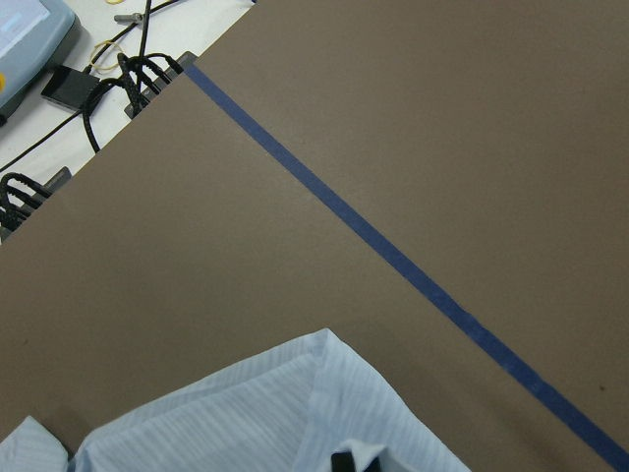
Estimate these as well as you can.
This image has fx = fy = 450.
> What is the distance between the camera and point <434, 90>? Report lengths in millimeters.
Point <434, 90> sits about 303 mm away.
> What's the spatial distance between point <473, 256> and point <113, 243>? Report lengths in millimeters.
That's roughly 241 mm.
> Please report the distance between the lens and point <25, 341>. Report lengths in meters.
I'd say 0.310 m.
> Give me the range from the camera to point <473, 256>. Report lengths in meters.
I'd say 0.262 m.
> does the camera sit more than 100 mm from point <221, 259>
Yes
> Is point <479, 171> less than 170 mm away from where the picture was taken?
No
